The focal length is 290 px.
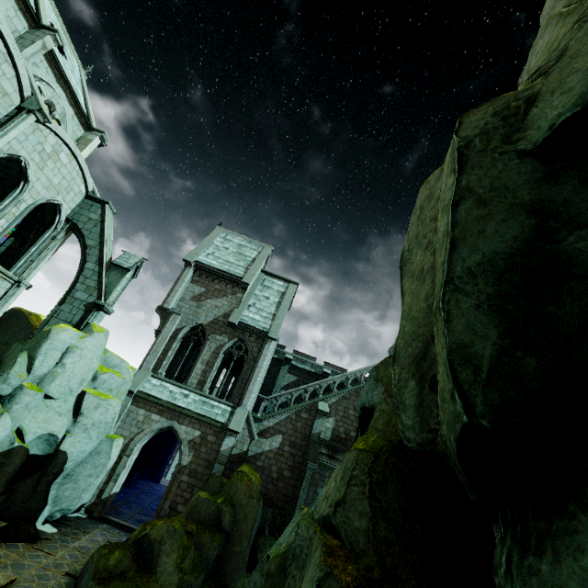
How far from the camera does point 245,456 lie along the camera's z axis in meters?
18.2

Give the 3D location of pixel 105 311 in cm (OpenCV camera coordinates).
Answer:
(-1010, 96, 1573)

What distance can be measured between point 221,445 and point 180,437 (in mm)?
2516

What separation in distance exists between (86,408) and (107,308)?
16.4 ft

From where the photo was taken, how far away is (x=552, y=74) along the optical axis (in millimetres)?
3463

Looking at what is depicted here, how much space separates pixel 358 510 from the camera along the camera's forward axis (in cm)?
468

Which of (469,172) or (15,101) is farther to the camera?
(15,101)

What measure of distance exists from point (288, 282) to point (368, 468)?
857 inches

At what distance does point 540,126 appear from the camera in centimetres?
319

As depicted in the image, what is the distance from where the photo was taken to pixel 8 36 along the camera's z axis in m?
11.6

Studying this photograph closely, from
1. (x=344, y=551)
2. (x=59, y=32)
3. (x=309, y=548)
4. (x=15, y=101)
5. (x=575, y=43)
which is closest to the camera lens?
(x=575, y=43)

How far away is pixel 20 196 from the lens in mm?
14258

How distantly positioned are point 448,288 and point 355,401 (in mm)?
20063

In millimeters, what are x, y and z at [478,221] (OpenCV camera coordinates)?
(2067, -809, 3299)

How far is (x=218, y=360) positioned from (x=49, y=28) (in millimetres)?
20583

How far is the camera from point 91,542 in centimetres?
1308

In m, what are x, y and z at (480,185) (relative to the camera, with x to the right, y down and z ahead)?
(2.22, -1.29, 3.49)

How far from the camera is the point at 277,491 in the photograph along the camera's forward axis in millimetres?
18312

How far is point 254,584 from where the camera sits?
22.3ft

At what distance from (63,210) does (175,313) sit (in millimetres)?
8828

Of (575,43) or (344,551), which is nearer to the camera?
(575,43)

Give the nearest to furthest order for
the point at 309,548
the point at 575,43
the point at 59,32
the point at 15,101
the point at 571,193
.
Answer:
the point at 571,193, the point at 575,43, the point at 309,548, the point at 15,101, the point at 59,32

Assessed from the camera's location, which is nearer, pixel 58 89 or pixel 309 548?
pixel 309 548
